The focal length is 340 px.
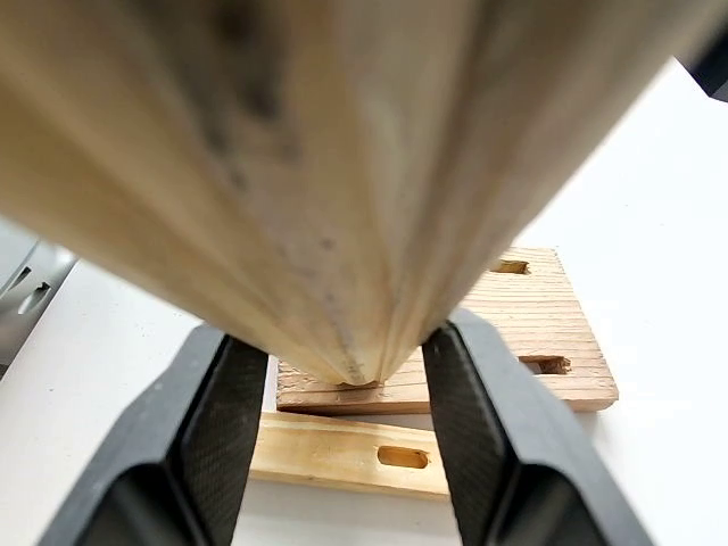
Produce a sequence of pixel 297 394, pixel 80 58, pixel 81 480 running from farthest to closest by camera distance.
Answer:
pixel 297 394, pixel 81 480, pixel 80 58

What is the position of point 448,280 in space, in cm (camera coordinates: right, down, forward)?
(1.6, -0.2, 6.0)

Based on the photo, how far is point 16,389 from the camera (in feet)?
0.736

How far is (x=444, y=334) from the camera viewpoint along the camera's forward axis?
74mm

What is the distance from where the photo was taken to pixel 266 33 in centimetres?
3.2

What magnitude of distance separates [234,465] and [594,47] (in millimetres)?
86

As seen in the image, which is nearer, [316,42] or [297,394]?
[316,42]

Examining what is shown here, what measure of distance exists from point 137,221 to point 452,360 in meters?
0.059

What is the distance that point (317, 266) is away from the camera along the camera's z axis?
2.10 inches

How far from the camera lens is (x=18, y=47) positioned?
1.19 inches

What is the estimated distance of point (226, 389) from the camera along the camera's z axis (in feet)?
0.221

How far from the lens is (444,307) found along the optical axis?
0.068 metres

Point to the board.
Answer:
[534, 340]

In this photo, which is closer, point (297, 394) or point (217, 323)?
point (217, 323)

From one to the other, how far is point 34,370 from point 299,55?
0.992 feet

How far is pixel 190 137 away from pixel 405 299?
0.134 feet

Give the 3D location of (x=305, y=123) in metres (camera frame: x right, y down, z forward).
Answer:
(-0.006, -0.018, 0.037)

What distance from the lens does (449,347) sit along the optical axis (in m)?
0.072
